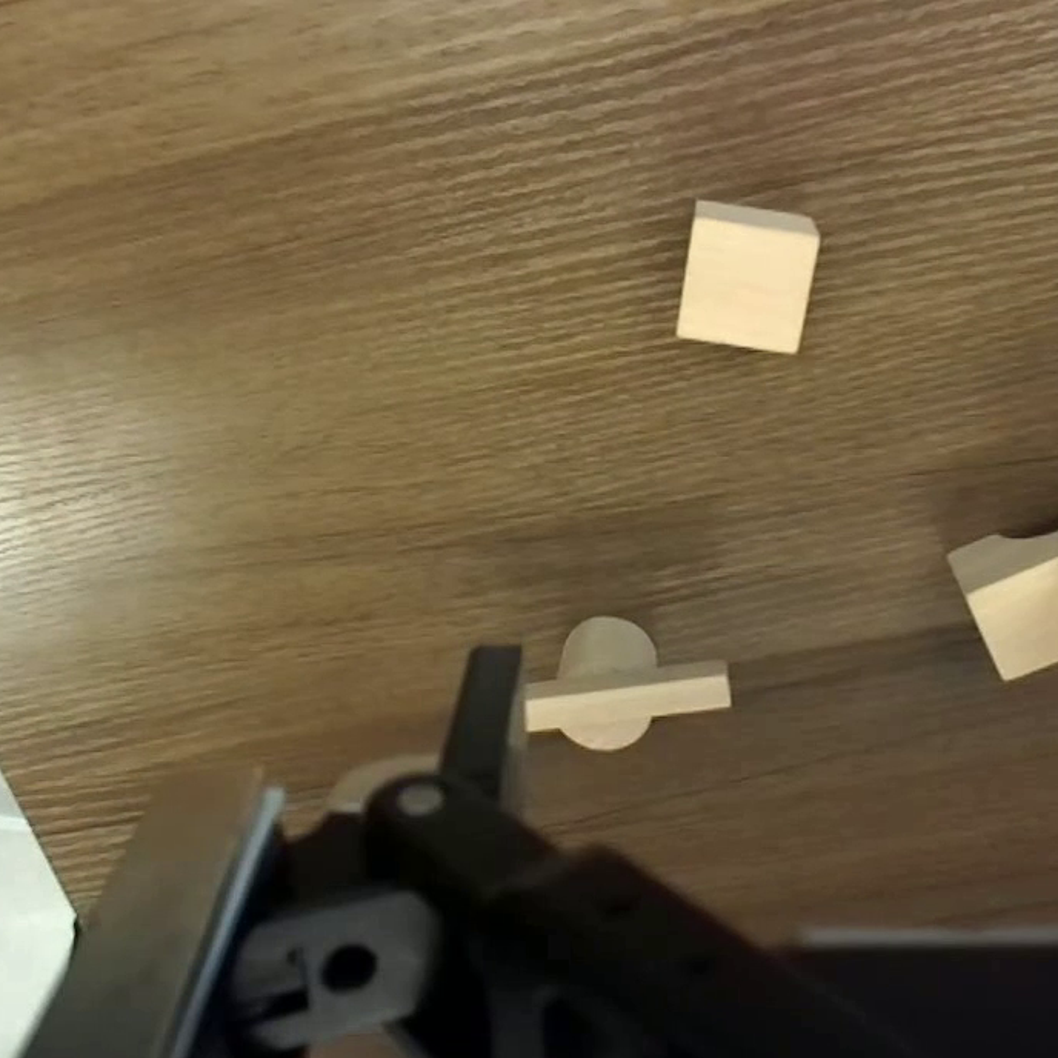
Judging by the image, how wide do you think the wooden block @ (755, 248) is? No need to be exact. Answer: around 31 millimetres
